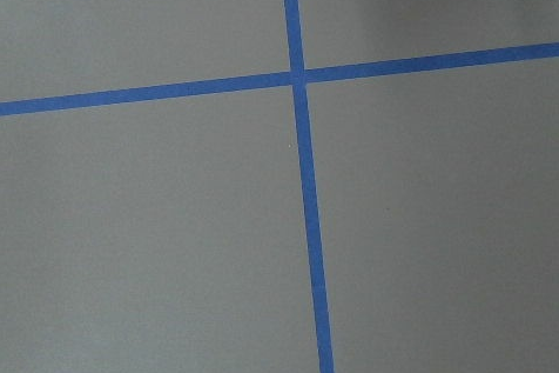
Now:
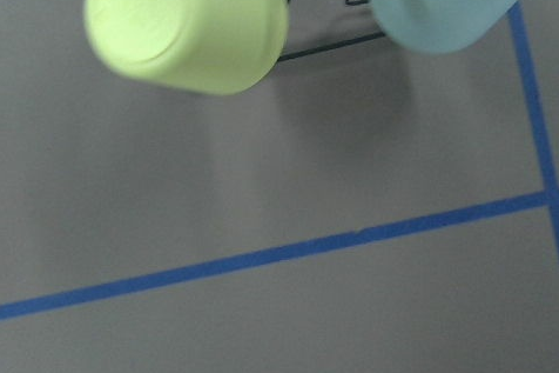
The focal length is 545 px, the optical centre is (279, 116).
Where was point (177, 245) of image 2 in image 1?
[504, 26]
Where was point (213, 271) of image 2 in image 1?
[538, 54]
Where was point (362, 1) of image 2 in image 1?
out of view
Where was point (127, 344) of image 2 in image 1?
[444, 116]
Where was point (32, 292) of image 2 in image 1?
[354, 59]
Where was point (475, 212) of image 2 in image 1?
out of view
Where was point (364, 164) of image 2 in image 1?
out of view
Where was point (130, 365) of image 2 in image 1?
[446, 136]
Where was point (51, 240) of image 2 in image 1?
[377, 12]
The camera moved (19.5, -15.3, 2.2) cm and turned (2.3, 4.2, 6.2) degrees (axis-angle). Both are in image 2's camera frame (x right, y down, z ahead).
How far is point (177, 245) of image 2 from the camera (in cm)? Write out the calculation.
Match in image 1: (504, 26)
Lens distortion: small
Corrected for the turn = (504, 26) rotated by (-2.3, -4.2, -6.2) degrees = (448, 30)
Shift in x = 448 − 177 = 271 px
Pixels from centre = 448 − 279 = 169 px
Depth = (focal length × move right − pixels from centre × move ahead) ÷ shift = (545 × 19.5 − 169 × 2.2) ÷ 271 = (10627.5 − 371.8) ÷ 271 = 10255.7 ÷ 271 = 37.8 cm
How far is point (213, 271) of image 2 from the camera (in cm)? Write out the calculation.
Match in image 1: (538, 54)
Lens distortion: small
Corrected for the turn = (538, 54) rotated by (-2.3, -4.2, -6.2) degrees = (483, 53)
Shift in x = 483 − 213 = 270 px
Pixels from centre = 483 − 279 = 204 px
Depth = (focal length × move right − pixels from centre × move ahead) ÷ shift = (545 × 19.5 − 204 × 2.2) ÷ 270 = (10627.5 − 448.8) ÷ 270 = 10178.7 ÷ 270 = 37.7 cm
